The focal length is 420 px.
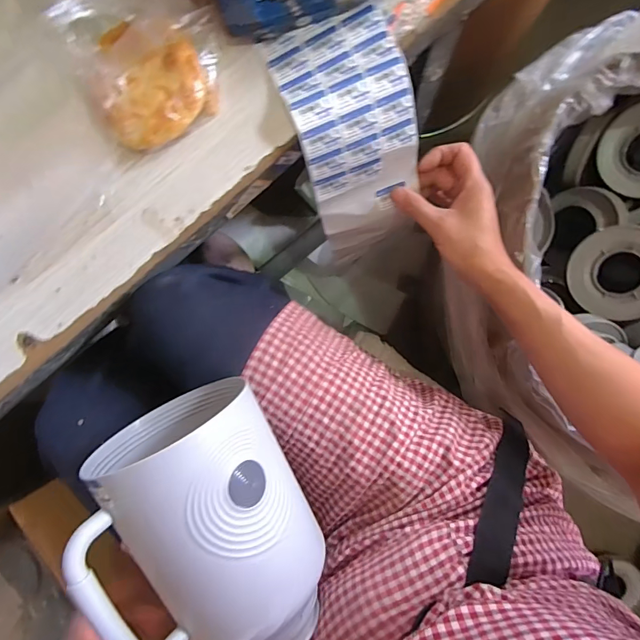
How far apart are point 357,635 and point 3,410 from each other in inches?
15.70

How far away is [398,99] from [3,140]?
354mm

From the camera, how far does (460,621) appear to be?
278 millimetres

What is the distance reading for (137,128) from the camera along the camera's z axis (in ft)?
1.183

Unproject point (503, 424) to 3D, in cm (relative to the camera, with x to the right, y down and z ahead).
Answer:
(20.0, 11.5, 45.3)

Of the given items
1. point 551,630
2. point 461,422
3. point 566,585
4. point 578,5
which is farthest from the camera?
point 578,5

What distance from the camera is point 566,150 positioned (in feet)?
2.240

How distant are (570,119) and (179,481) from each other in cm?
51.4

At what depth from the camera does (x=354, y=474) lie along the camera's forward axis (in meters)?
0.387

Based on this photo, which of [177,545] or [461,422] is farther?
[461,422]

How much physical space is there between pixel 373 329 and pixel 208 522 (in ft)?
2.474

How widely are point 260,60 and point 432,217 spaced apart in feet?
0.683

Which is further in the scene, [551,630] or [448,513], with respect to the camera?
[448,513]

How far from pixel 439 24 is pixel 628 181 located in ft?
1.522

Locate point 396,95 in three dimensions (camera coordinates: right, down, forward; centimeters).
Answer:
(6.6, -19.3, 36.6)

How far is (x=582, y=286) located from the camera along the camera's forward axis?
649 mm

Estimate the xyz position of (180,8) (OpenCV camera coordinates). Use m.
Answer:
(-0.115, -0.257, 0.353)

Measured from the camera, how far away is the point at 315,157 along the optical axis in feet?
1.237

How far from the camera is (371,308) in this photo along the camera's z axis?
0.986 meters

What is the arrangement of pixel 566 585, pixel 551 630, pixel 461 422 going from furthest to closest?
pixel 461 422, pixel 566 585, pixel 551 630

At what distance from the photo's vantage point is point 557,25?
1200mm

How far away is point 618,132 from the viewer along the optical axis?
0.632 meters
